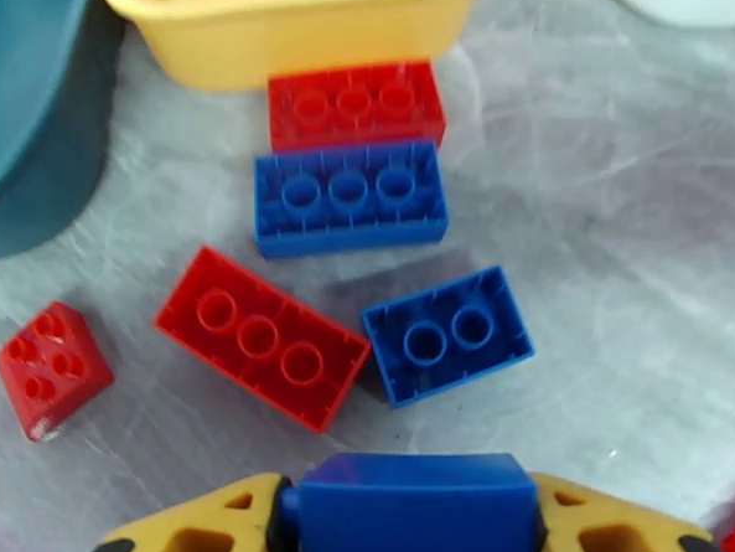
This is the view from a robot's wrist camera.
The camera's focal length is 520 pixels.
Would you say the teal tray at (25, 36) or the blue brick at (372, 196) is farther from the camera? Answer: teal tray
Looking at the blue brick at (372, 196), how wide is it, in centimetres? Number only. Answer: 3.5
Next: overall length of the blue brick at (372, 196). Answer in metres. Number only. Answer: 0.063
